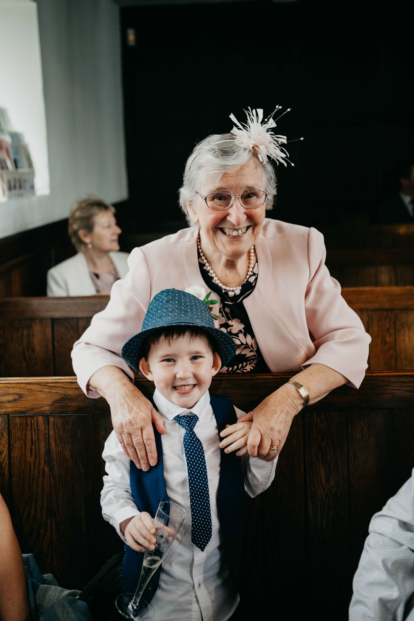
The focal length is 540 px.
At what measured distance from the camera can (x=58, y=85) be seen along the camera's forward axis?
4.35 m

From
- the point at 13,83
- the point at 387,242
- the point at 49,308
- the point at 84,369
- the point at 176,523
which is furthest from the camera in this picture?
the point at 387,242

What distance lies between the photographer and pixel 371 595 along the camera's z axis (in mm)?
1224

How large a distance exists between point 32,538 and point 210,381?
0.73m

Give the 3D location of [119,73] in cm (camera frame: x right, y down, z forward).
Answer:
(-104, -281, 642)

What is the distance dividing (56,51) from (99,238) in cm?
187

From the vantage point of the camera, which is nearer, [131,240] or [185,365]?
[185,365]

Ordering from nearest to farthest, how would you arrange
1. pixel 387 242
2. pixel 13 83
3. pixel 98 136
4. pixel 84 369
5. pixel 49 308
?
1. pixel 84 369
2. pixel 49 308
3. pixel 13 83
4. pixel 387 242
5. pixel 98 136

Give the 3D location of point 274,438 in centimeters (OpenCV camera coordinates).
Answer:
(16, 31, 132)

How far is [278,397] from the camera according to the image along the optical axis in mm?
1383

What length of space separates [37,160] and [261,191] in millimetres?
2907

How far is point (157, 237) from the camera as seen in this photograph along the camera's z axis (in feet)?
15.2

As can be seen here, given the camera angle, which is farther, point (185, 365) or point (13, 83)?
point (13, 83)

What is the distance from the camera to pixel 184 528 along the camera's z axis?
51.5 inches

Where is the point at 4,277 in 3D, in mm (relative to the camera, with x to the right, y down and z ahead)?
(-1157, -189, 3096)

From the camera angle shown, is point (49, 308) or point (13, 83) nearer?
point (49, 308)

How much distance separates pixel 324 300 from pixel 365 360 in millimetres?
221

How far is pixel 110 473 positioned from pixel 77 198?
3.86 meters

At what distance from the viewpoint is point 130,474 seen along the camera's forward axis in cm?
135

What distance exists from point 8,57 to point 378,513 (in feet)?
11.6

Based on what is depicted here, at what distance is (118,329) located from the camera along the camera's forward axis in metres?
1.57

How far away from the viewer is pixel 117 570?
55.9 inches

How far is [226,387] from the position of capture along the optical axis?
4.96 ft
